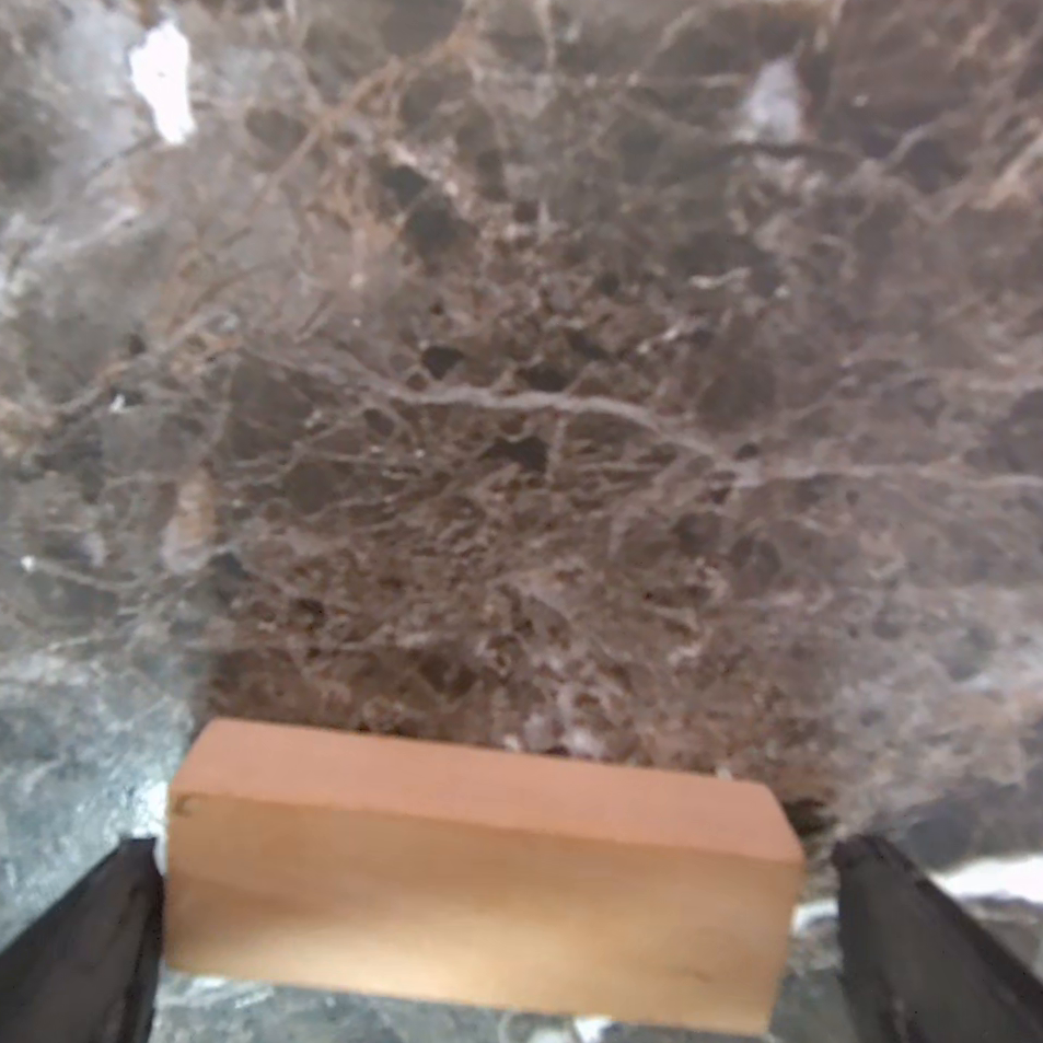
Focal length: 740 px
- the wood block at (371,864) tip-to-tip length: 0.072 meters
